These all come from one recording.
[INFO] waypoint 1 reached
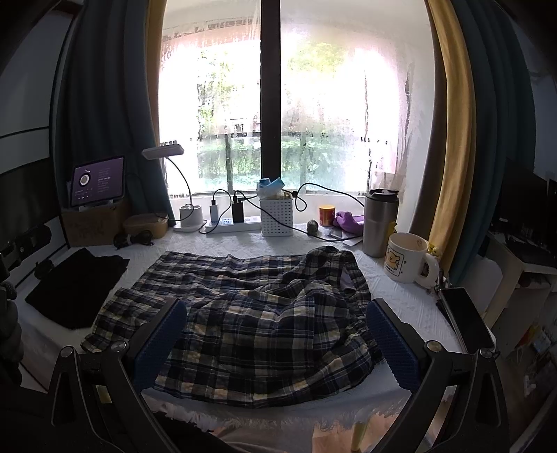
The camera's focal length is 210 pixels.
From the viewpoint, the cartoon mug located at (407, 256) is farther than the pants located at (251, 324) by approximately 0.117 meters.
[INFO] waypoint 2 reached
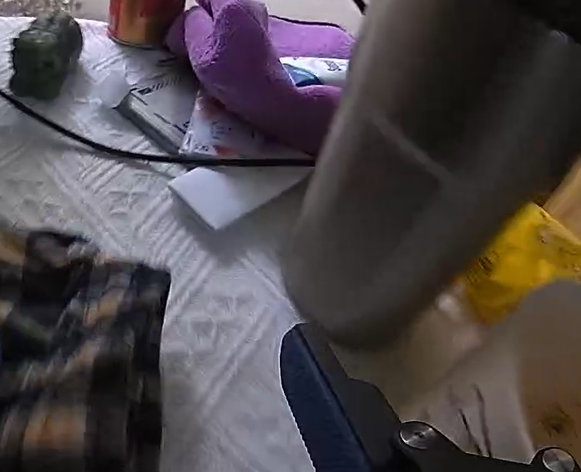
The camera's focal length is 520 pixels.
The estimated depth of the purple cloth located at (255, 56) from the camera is 0.232 meters.
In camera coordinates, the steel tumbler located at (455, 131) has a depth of 0.138 meters.
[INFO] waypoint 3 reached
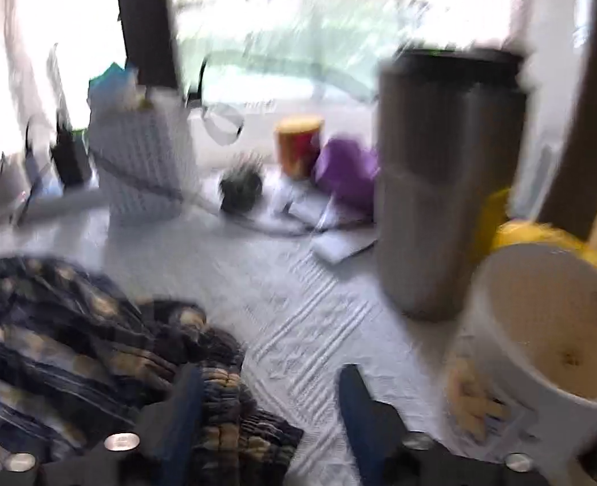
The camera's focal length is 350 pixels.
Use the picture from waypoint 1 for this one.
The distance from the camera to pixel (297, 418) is 0.183 meters.
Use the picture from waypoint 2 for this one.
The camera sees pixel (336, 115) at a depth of 0.173 meters.
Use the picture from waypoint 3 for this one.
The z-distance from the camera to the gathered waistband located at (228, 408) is 0.127 meters.
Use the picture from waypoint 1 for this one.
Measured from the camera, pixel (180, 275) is 0.448 meters away.
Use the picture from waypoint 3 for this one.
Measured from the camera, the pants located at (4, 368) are 0.161 meters away.
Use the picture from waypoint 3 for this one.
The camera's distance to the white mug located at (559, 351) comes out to 0.148 meters.
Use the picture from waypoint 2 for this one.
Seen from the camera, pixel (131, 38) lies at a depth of 0.310 meters.
